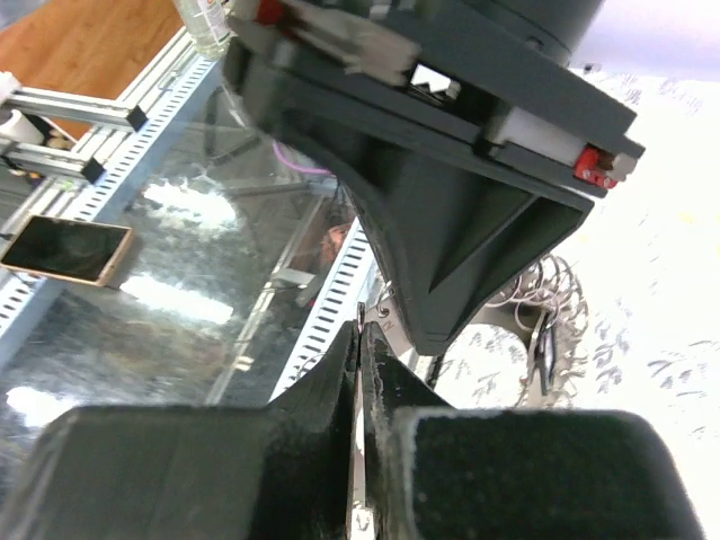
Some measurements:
- Pixel (419,383) is how far from the camera?
- About 9.1 centimeters
- Pixel (183,179) is how far from the camera?
- About 57.9 centimeters
- Pixel (388,416) is how far from the camera?
- About 7.0 centimeters
- Pixel (338,307) is how far from the camera?
- About 44.6 centimeters
- Pixel (168,17) is how far from the camera?
- About 194.9 centimeters
